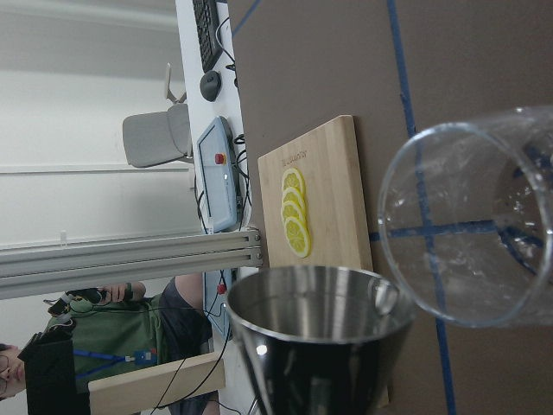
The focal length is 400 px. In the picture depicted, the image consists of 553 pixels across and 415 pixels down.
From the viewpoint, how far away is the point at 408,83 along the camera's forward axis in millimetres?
393

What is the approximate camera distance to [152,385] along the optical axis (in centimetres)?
120.2

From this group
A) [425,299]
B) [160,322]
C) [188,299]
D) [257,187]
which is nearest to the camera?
[425,299]

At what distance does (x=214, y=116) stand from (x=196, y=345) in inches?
35.42

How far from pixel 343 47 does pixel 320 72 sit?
0.05 m

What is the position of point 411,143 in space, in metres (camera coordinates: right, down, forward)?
(0.046, -0.022, 0.136)

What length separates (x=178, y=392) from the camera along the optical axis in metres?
1.23

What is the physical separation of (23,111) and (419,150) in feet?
8.91

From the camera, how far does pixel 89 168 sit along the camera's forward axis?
243.1cm

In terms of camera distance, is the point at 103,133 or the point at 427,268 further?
the point at 103,133

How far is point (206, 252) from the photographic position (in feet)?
2.19

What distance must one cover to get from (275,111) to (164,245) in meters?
0.28

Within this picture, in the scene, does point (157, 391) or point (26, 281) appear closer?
point (26, 281)

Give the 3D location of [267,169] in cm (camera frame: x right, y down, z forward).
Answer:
(-1.5, -6.5, 64.3)

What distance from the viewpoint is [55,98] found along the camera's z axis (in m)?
2.42

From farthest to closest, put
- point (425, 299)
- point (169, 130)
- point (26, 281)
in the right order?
point (169, 130), point (26, 281), point (425, 299)

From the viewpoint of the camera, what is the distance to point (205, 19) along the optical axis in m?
1.16

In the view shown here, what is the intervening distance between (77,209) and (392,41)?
2365 mm

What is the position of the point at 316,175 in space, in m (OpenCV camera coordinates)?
(0.051, -0.045, 0.517)

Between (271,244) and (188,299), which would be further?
(188,299)

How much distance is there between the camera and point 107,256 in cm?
60.2

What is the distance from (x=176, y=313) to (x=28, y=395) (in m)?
0.56

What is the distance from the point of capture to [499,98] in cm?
31.2
